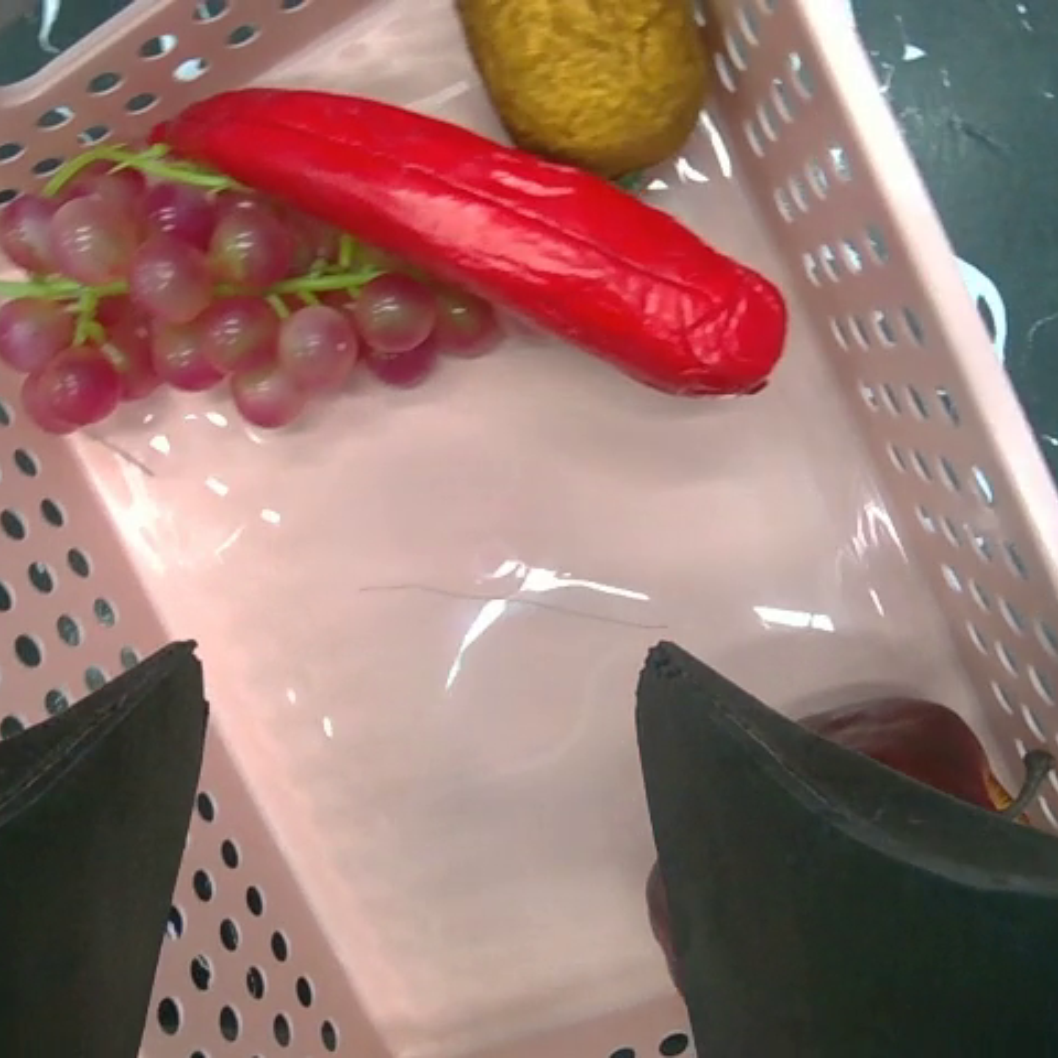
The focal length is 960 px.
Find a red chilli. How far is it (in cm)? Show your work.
Pixel: (497, 219)
Opposite edges: (234, 91), (779, 357)
Size in pixels = √((779 − 234)² + (357 − 91)²) = 606 px
Physical size ≈ 12.3 cm
Depth = focal length × physical size / size in pixels = 960 × 12.3 / 606 = 19.5 cm
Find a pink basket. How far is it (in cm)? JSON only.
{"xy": [426, 560], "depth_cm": 25.3}
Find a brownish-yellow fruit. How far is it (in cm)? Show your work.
Pixel: (596, 65)
Opposite edges: (488, 89), (704, 89)
Size in pixels = 704 − 488 = 216 px
Physical size ≈ 4.1 cm
Depth = focal length × physical size / size in pixels = 960 × 4.1 / 216 = 18.2 cm
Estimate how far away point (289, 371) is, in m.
0.218
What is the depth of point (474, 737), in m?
0.260
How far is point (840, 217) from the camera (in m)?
0.167
